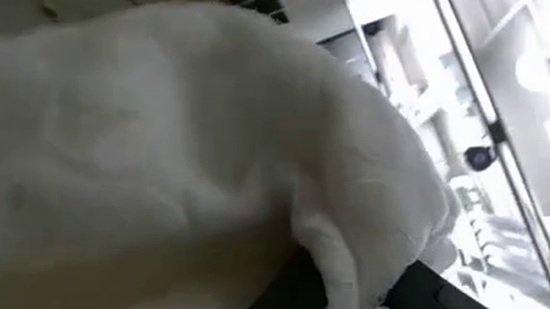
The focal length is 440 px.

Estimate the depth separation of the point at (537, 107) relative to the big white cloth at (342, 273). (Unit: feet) 12.6 ft
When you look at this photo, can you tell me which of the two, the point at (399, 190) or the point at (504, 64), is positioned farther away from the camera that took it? the point at (504, 64)
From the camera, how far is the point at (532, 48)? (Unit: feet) 12.5 ft
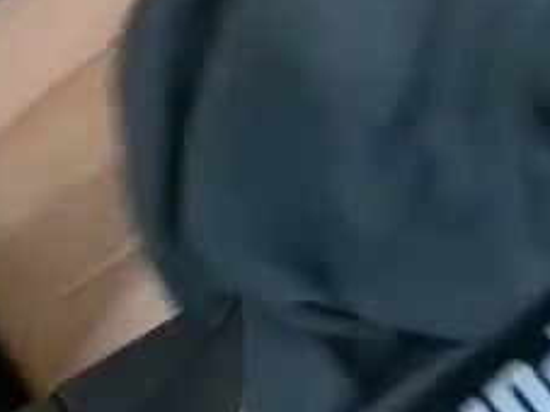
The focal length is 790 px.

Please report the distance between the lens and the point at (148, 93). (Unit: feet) 0.7 ft
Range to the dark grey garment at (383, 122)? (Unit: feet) 0.6 ft
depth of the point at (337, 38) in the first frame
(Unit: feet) 17.2 ft
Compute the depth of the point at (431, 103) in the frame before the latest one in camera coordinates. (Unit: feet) 16.5 ft
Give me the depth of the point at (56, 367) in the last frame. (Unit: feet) 0.9 ft
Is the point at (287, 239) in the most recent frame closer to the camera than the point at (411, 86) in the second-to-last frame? yes
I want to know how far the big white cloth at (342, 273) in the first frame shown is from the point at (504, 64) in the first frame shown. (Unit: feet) 15.3 ft
